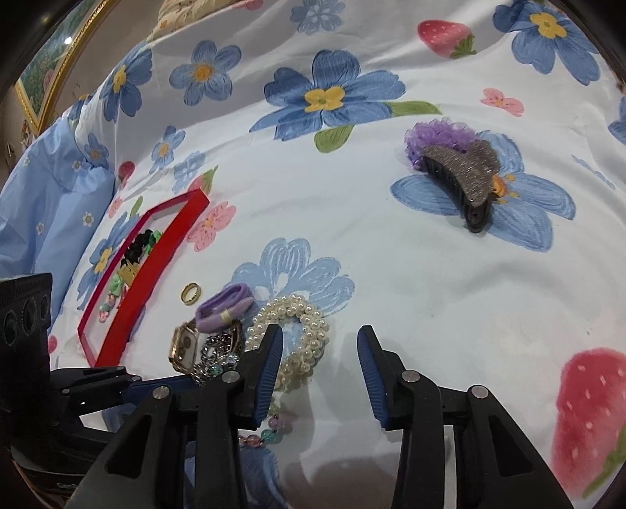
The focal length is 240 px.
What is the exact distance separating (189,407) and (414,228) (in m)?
0.170

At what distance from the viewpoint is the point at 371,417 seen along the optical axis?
0.105m

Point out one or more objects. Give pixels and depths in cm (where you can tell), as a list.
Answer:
- blue pillow [51, 187]
- purple scrunchie [434, 134]: 18.7 cm
- pearl bracelet [309, 317]

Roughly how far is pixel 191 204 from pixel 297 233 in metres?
0.192

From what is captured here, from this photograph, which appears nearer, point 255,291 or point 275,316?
point 275,316

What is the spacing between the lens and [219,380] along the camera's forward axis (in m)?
0.075

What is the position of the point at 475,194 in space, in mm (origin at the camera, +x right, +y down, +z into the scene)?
(108, -51, 134)

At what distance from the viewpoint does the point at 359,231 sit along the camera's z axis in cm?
18.0

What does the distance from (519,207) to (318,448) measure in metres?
0.218

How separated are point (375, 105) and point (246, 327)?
35.4cm

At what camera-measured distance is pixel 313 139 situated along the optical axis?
0.286 m

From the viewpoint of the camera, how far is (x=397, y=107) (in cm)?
28.4

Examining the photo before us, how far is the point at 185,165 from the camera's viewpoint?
43.2 centimetres

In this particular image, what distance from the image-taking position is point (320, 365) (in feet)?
0.439

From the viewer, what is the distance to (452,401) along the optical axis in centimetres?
6.6

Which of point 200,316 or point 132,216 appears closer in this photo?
point 200,316

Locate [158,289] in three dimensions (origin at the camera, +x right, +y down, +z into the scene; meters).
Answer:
(-0.190, 0.025, 0.242)

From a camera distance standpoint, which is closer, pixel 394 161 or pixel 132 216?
pixel 394 161
